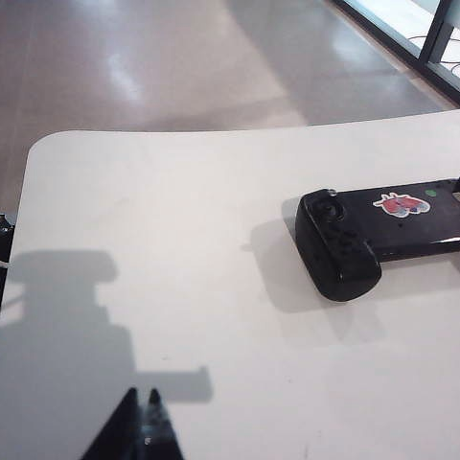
The red cartoon sticker is at a depth of 40.8 cm.
The approach-axis offset between the TCP and the remote control is 25.9 cm.
Measured sideways from the fingers, the position of the red cartoon sticker is 20.5 cm to the right.
